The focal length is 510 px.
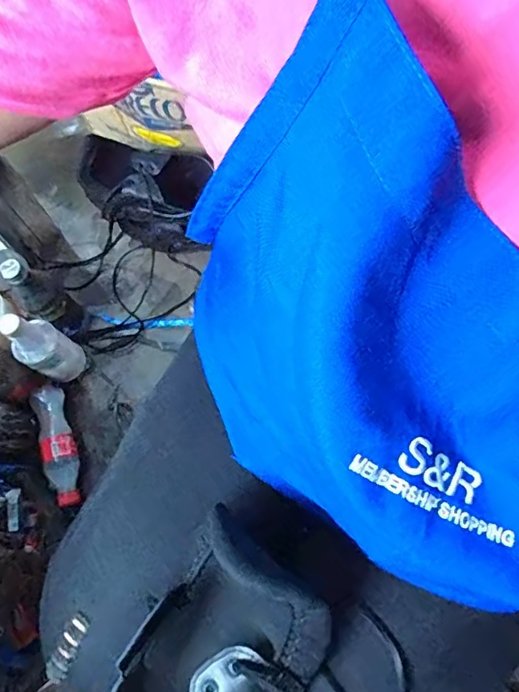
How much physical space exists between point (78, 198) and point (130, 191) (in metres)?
0.234

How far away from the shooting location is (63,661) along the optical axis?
351mm

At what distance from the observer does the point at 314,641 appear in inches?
11.98

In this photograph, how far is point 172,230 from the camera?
834 millimetres

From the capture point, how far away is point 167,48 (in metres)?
0.182

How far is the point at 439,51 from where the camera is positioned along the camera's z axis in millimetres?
165

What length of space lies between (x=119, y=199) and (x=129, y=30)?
1.964ft

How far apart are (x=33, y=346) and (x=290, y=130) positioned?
0.639 m

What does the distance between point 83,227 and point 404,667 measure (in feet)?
2.818

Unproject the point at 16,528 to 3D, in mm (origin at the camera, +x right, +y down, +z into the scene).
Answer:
(-349, 263, 723)

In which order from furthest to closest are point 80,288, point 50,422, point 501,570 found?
point 80,288
point 50,422
point 501,570

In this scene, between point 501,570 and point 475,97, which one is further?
point 501,570

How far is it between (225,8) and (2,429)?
2.222 ft

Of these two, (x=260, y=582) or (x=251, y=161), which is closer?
(x=251, y=161)

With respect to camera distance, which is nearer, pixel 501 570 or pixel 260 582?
pixel 501 570

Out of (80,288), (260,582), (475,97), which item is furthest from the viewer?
(80,288)

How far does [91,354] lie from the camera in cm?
85.2

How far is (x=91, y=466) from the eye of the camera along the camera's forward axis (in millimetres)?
799

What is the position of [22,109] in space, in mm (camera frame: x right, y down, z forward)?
(-111, -111, 240)

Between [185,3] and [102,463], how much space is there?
72.9cm

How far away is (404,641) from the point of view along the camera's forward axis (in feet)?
1.055

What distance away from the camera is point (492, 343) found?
193 millimetres

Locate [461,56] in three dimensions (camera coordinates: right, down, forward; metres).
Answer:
(0.064, -0.092, 0.164)
